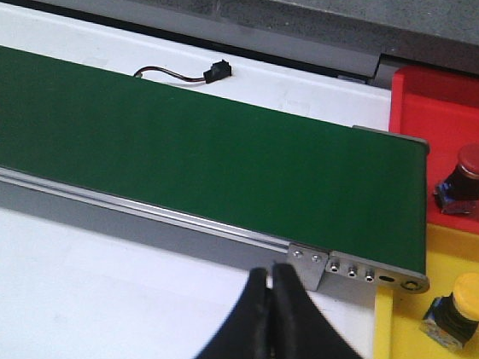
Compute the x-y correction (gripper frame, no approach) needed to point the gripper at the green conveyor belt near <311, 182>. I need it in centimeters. Right by 3.4 cm, then down by 6.0 cm.
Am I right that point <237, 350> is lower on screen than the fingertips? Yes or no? Yes.
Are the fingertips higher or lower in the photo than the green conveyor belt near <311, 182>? Lower.
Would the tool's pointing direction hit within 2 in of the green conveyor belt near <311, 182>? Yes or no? No.
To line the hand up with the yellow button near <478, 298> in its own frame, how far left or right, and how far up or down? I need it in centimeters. Right by 15.1 cm, then down by 11.8 cm.
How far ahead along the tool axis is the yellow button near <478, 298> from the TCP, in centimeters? About 16.7 cm.
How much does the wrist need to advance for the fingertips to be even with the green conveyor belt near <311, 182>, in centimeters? About 25.8 cm.
